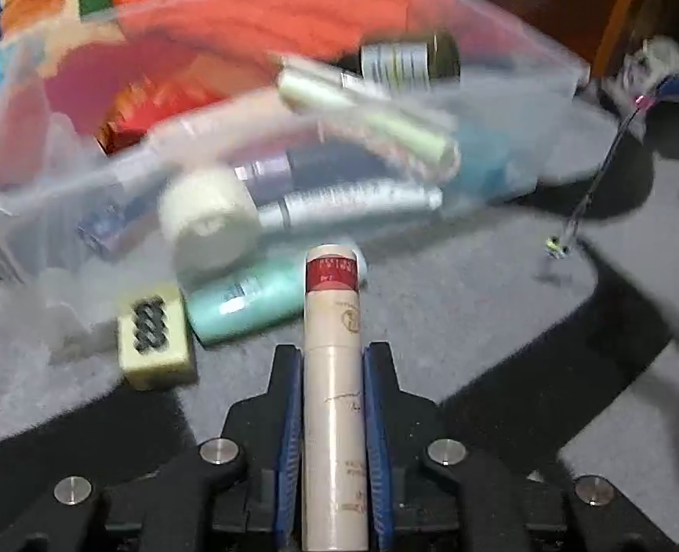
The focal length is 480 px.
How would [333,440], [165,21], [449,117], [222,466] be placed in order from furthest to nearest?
[165,21] > [449,117] > [333,440] > [222,466]

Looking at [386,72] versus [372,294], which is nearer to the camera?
[372,294]

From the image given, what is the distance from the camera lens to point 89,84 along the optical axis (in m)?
0.240

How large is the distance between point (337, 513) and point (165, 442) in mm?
79

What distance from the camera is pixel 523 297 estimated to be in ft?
0.643

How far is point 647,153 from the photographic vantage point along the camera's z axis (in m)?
0.276

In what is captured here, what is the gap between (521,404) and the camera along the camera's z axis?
0.163m

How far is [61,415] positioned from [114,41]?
0.201 m

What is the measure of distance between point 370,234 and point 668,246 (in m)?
0.170

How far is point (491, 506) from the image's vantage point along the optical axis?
67 mm

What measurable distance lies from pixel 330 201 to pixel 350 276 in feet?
0.185

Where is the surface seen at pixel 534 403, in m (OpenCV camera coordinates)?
(0.071, 0.048, 0.164)

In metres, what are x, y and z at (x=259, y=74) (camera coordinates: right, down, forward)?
(-0.051, -0.128, 0.286)

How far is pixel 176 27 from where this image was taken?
9.40 inches

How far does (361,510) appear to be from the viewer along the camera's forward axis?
0.322 ft

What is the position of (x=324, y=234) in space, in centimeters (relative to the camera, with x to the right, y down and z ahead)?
(-0.6, -1.7, 19.5)

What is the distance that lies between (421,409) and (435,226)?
5.47 inches

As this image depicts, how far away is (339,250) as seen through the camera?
0.137 meters

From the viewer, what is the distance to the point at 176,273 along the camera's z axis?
0.568ft

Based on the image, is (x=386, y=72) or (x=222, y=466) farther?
(x=386, y=72)

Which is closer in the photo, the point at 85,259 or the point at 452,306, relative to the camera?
the point at 85,259

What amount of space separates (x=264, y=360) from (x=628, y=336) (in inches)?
6.03

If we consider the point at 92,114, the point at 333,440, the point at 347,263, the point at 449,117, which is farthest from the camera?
the point at 92,114
